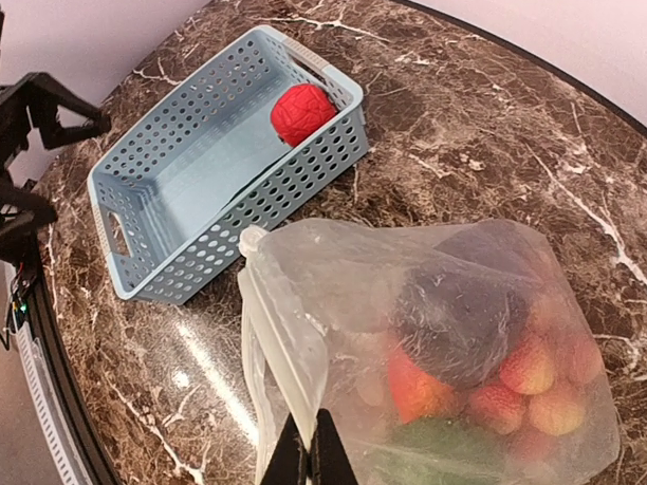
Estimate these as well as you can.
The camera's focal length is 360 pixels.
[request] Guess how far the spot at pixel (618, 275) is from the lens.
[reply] Roughly 25 cm
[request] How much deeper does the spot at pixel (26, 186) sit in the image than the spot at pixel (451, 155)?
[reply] Roughly 28 cm
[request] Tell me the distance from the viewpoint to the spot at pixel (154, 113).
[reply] Roughly 39 cm
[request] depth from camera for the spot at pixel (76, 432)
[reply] Roughly 36 cm
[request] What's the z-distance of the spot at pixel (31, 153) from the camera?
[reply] Roughly 60 cm
